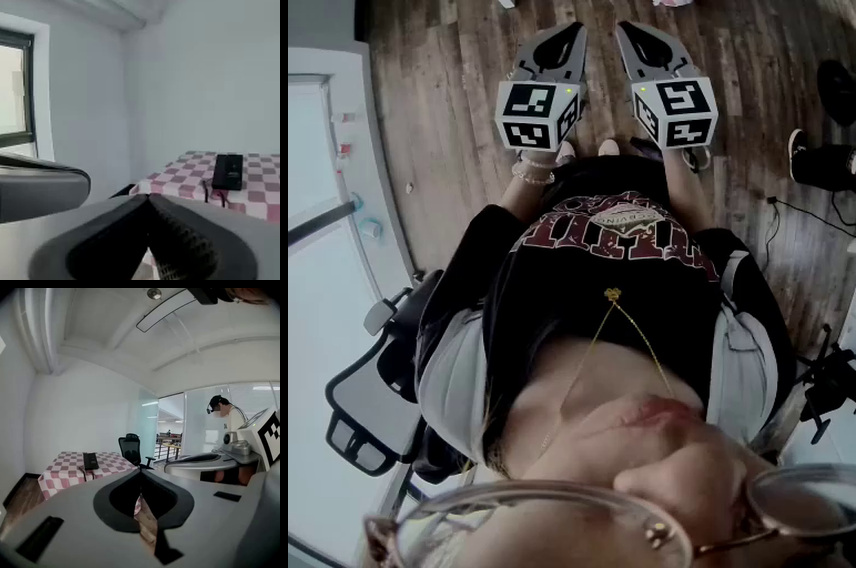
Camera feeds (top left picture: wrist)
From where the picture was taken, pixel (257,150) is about 154 cm away.
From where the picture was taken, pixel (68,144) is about 152 cm away.
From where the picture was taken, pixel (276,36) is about 121 cm away.
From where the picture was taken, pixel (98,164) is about 187 cm away.
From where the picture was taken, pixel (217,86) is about 160 cm away.
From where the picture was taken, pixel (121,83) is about 206 cm away.
